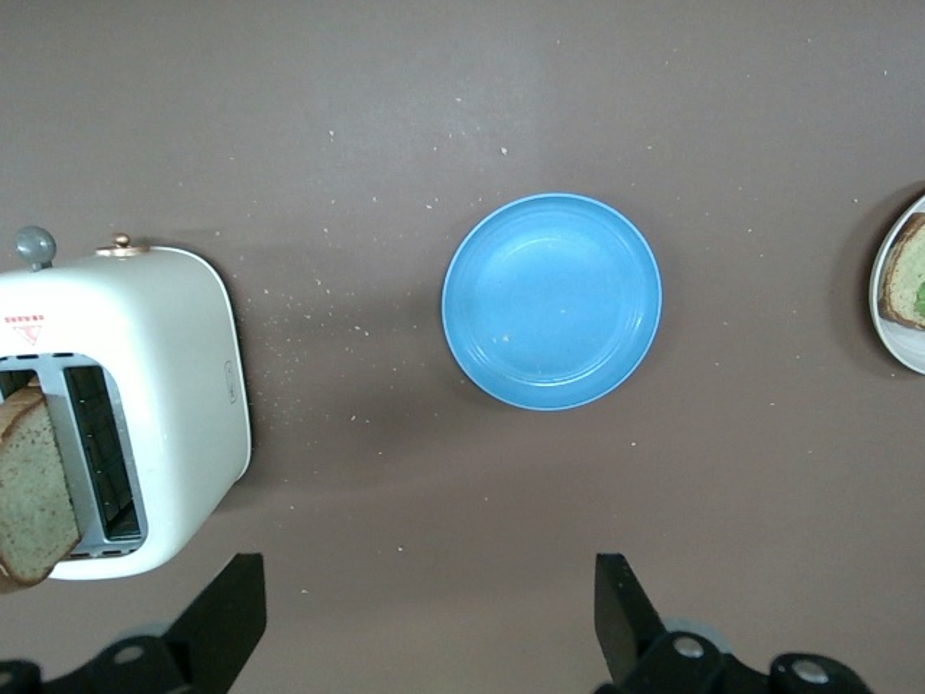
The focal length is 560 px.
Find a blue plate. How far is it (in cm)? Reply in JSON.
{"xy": [554, 282], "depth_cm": 51.5}
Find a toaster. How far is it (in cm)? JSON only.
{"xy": [123, 331], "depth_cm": 35.4}
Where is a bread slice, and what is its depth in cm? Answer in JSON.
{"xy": [39, 534], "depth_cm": 35.0}
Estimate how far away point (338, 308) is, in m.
0.518
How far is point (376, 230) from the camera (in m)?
0.502
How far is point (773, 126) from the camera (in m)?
0.496
